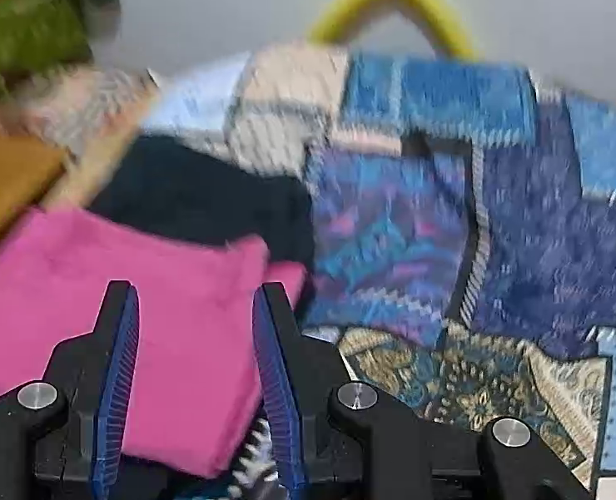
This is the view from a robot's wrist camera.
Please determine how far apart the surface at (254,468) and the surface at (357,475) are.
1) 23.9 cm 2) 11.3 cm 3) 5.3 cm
1) 23.9 cm
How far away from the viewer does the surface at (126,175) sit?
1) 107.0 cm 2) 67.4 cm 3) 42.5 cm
3) 42.5 cm
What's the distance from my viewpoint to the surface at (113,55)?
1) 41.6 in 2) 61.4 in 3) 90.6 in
2) 61.4 in
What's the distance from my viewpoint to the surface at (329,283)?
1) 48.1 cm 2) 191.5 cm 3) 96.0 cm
1) 48.1 cm
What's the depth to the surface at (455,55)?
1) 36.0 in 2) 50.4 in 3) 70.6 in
2) 50.4 in
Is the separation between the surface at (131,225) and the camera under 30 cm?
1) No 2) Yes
1) No
